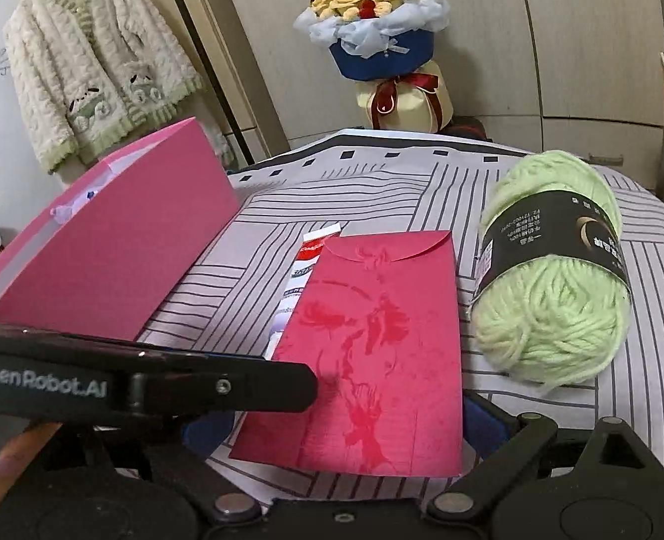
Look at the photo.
Depth to the yarn at column 552, row 271, please. Give it in centimeters.
Answer: 11.9cm
If you measured straight from the yarn at column 552, row 271 to the spot at pixel column 497, row 317 with a ruler, what would you get? Give it in centimeters.
Answer: 3.1cm
What's the distance from my viewpoint to the spot at pixel column 497, row 317? Give it in centimeters.
Answer: 13.8cm
How much is the distance from the spot at pixel column 391, row 101 to the spot at pixel column 482, row 69? Give it in centimeters.
Answer: 28.4cm
Guess how far the spot at pixel column 192, row 128 is from the lens. Give it in centimeters.
Answer: 31.6cm
